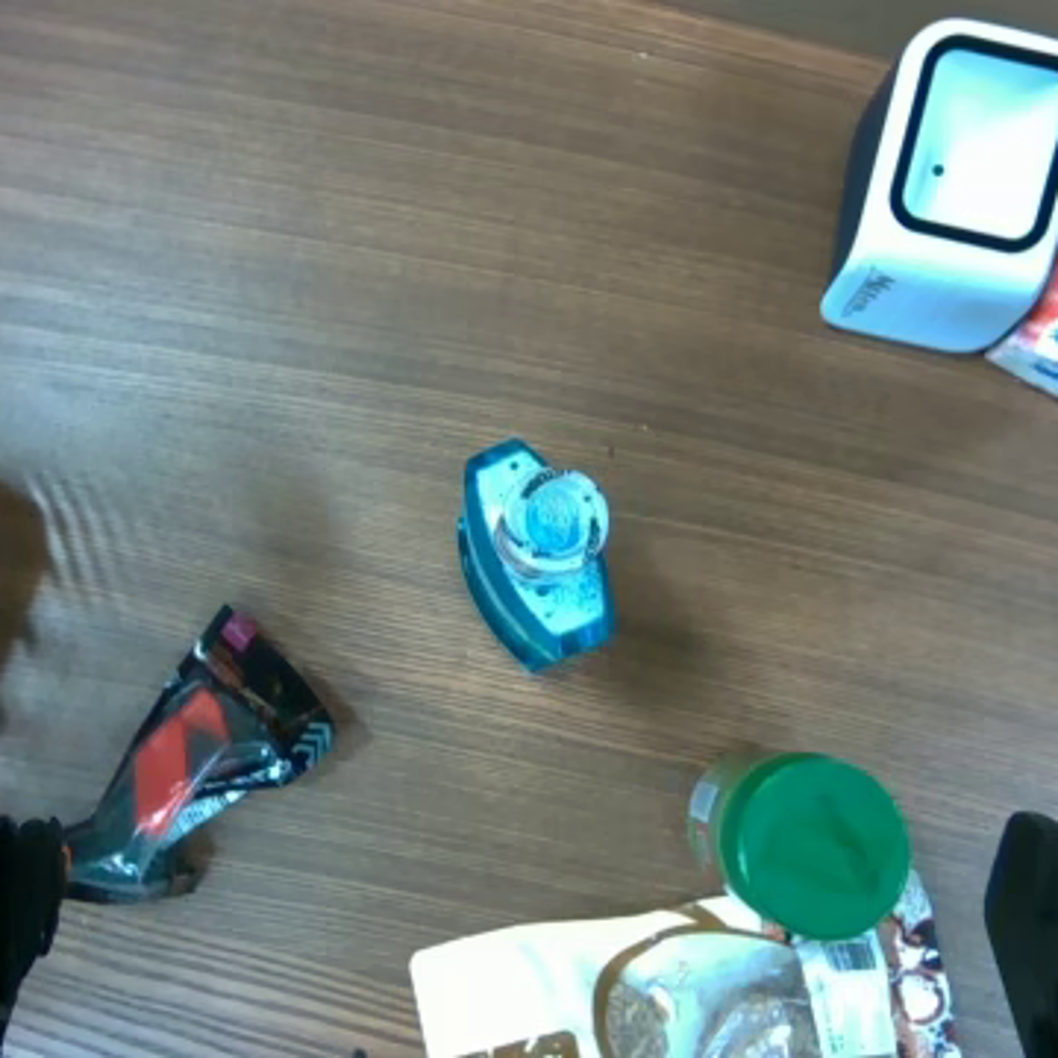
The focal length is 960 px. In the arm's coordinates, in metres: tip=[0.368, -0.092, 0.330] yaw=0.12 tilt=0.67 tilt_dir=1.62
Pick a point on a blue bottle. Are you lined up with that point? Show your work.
Blue bottle: at (536, 553)
Where the gripper would land if it went straight down: (468, 764)
Offset right in the picture ~ 0.016 m
Offset up in the picture ~ 0.064 m
Picture right, in the arm's axes = (cos(yaw), sin(yaw)) = (cos(0.12), sin(0.12)) = (0.993, 0.120)
Picture up, in the arm's axes = (-sin(yaw), cos(yaw)) = (-0.120, 0.993)
Move = offset right * picture right + offset up * picture up = 0.016 * (0.993, 0.120) + 0.064 * (-0.120, 0.993) = (0.008, 0.065) m
New position = tip + move = (0.368, -0.092) + (0.008, 0.065) = (0.376, -0.027) m
Distance to move = sqrt(0.008**2 + 0.065**2) = 0.065 m
Lined up (within 0.02 m)? 0.065 >= 0.02, so no
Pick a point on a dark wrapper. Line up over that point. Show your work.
Dark wrapper: at (189, 768)
Where the gripper would land if it went straight down: (468, 764)
Offset right in the picture ~ -0.116 m
Offset up in the picture ~ -0.002 m
Picture right, in the arm's axes = (cos(yaw), sin(yaw)) = (cos(0.12), sin(0.12)) = (0.993, 0.120)
Picture up, in the arm's axes = (-sin(yaw), cos(yaw)) = (-0.120, 0.993)
Move = offset right * picture right + offset up * picture up = -0.116 * (0.993, 0.120) + (-0.002) * (-0.120, 0.993) = (-0.115, -0.016) m
New position = tip + move = (0.368, -0.092) + (-0.115, -0.016) = (0.253, -0.108) m
Distance to move = sqrt((-0.115)**2 + (-0.016)**2) = 0.116 m
Lined up already (within 0.02 m)? 0.116 >= 0.02, so no
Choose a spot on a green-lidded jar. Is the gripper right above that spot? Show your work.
Green-lidded jar: at (809, 841)
Where the gripper would land if it went straight down: (468, 764)
Offset right in the picture ~ 0.125 m
Offset up in the picture ~ -0.025 m
Picture right, in the arm's axes = (cos(yaw), sin(yaw)) = (cos(0.12), sin(0.12)) = (0.993, 0.120)
Picture up, in the arm's axes = (-sin(yaw), cos(yaw)) = (-0.120, 0.993)
Move = offset right * picture right + offset up * picture up = 0.125 * (0.993, 0.120) + (-0.025) * (-0.120, 0.993) = (0.127, -0.010) m
New position = tip + move = (0.368, -0.092) + (0.127, -0.010) = (0.495, -0.102) m
Distance to move = sqrt(0.127**2 + (-0.010)**2) = 0.127 m
Lined up (within 0.02 m)? 0.127 >= 0.02, so no
